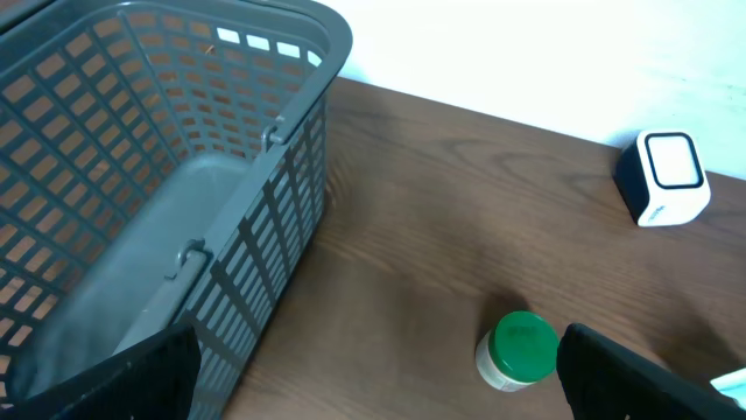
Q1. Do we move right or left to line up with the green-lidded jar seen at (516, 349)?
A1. right

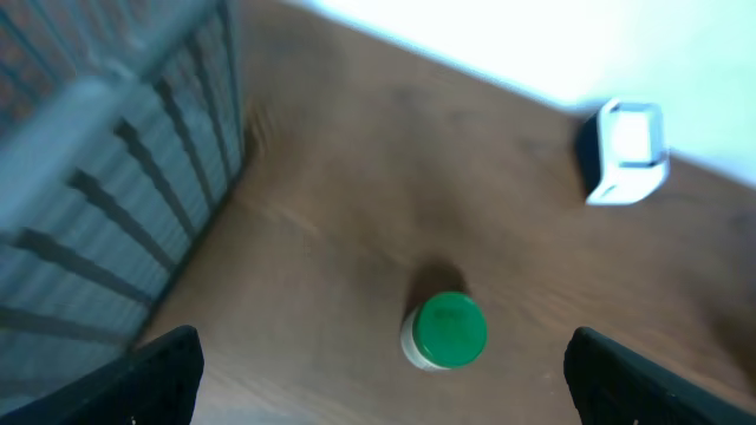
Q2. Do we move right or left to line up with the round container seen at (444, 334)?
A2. right

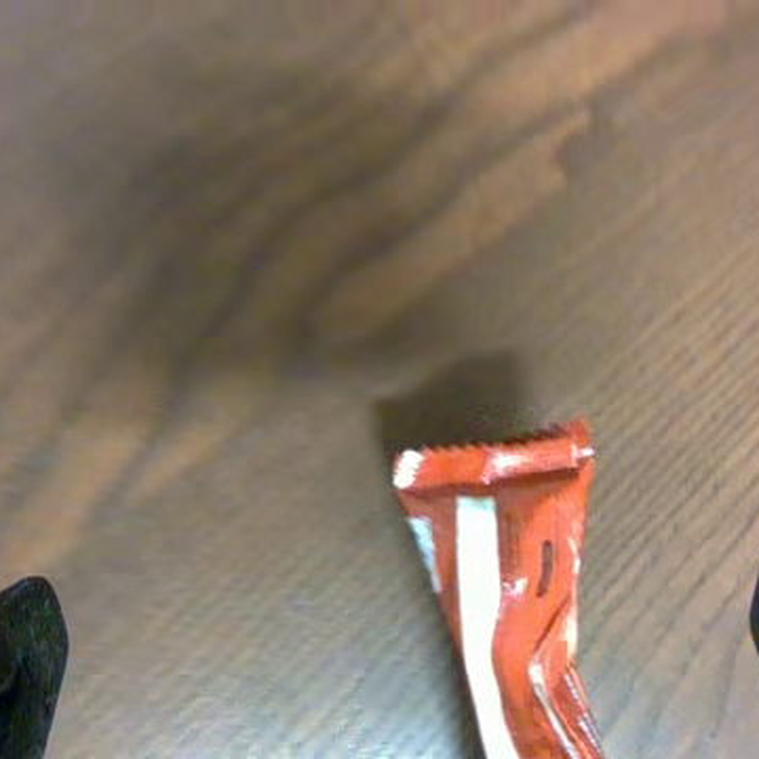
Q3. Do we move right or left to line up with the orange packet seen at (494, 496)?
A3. right

